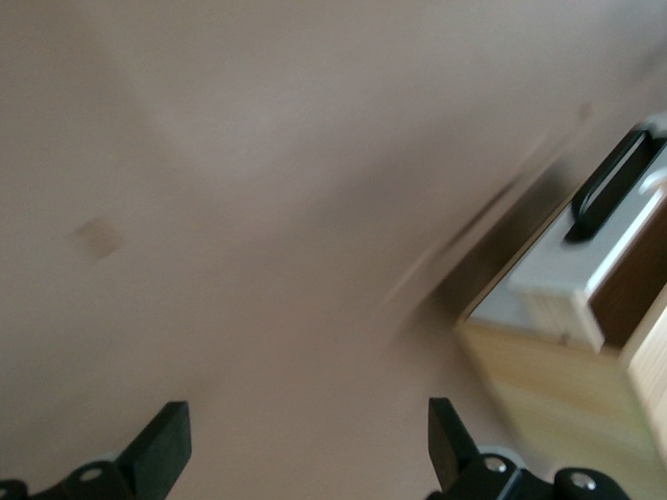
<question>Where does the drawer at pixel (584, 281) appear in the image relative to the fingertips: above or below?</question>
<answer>Above</answer>
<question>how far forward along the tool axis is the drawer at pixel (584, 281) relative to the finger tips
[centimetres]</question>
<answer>Approximately 18.4cm</answer>
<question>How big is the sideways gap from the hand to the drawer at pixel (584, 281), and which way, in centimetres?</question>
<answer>Right 22.3cm</answer>
